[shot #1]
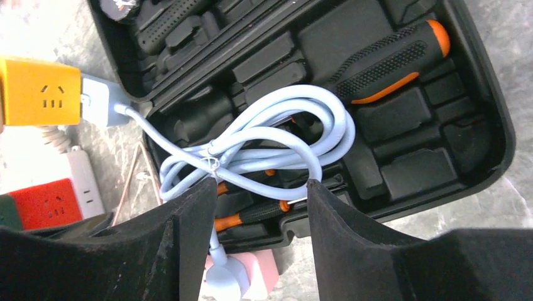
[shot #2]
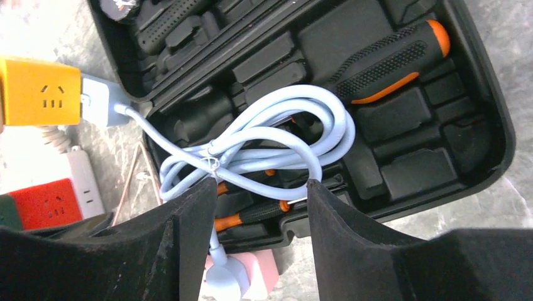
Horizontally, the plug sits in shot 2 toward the left.
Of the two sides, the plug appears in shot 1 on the left.
